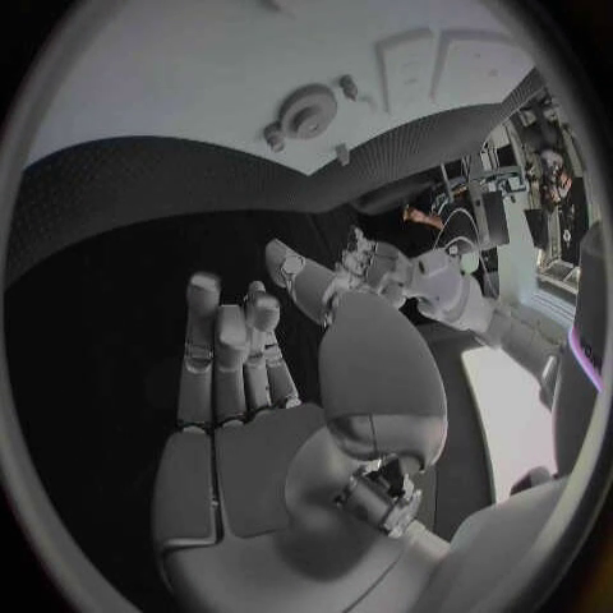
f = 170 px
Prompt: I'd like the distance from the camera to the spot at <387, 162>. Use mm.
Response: 356

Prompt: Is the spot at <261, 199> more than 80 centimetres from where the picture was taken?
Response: no

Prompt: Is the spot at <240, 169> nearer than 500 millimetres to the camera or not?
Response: yes

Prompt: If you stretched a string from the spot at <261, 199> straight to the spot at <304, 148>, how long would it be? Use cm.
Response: 17.1

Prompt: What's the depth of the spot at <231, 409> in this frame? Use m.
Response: 0.084

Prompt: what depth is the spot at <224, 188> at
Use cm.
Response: 23.4

